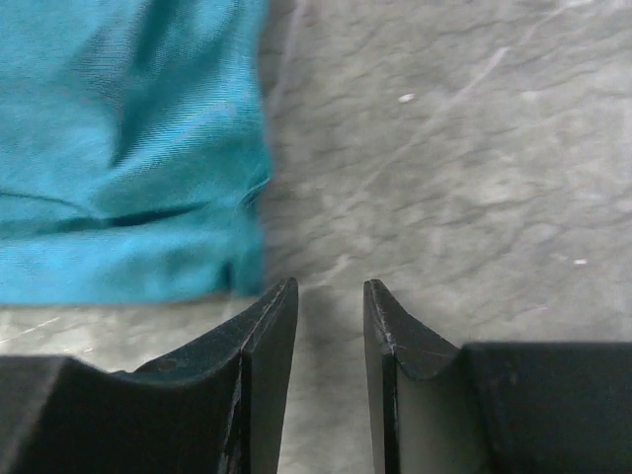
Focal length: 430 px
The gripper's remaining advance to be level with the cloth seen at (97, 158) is 3.7 cm.
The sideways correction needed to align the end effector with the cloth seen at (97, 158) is 8.4 cm to the left.
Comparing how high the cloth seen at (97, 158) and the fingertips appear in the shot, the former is higher.
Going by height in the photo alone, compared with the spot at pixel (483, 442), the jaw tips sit higher.
